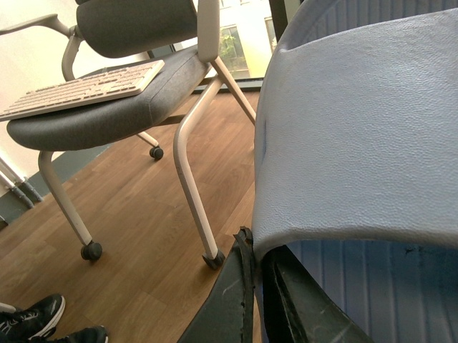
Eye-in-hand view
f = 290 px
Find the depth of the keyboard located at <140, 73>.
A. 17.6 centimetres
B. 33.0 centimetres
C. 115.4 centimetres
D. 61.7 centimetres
D.
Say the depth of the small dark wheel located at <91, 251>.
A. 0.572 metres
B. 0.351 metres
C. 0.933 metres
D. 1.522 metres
C.
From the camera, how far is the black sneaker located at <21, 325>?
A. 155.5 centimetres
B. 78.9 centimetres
B.
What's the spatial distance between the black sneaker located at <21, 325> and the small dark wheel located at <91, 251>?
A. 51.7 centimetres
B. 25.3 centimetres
B.
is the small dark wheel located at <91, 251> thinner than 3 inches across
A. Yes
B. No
A.
